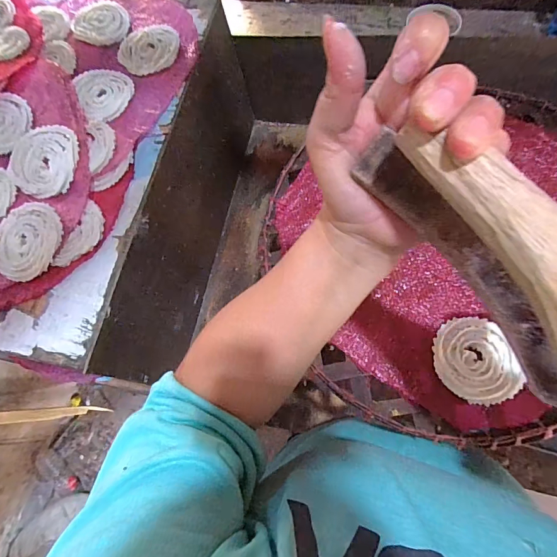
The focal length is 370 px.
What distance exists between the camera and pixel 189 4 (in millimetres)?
508

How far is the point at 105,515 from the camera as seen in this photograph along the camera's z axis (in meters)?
0.196

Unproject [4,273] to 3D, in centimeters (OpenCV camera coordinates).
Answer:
(-29.0, -0.5, 39.3)

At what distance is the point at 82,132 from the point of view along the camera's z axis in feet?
1.428

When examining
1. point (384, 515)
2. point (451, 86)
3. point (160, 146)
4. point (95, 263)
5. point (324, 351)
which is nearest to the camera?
point (451, 86)

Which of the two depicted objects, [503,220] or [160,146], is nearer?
[503,220]

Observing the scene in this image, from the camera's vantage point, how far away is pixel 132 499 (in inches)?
7.93

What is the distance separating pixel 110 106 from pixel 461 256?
1.490ft

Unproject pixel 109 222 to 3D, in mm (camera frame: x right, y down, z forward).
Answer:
(-187, -63, 412)

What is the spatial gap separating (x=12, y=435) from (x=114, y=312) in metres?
1.091

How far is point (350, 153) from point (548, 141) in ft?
1.081

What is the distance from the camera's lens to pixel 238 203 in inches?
26.38

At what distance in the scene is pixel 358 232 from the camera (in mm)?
210

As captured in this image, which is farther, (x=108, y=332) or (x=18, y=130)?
(x=18, y=130)

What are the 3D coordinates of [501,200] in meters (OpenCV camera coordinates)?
(0.085, -0.030, 0.141)

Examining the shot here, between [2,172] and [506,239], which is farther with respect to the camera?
[2,172]

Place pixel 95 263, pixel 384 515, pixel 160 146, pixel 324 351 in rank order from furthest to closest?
1. pixel 160 146
2. pixel 95 263
3. pixel 324 351
4. pixel 384 515

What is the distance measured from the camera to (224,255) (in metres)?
0.659

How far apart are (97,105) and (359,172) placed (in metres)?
0.409

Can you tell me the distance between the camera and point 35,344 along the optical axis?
374 mm

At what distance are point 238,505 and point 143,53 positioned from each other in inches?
20.57

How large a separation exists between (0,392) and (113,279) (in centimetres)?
96.7

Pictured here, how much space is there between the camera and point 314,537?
0.207m
